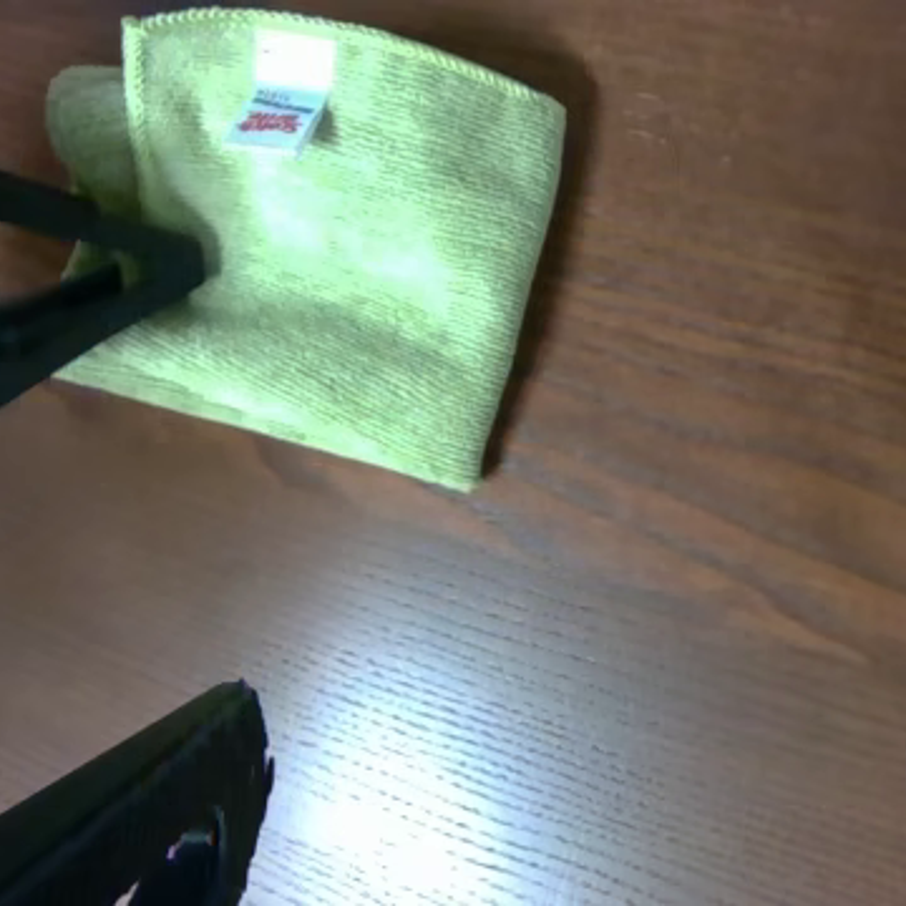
remaining stroke from the jaw tips to the green cloth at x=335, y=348 (inches): 6.7
L/R of the green cloth w.r.t. gripper: left
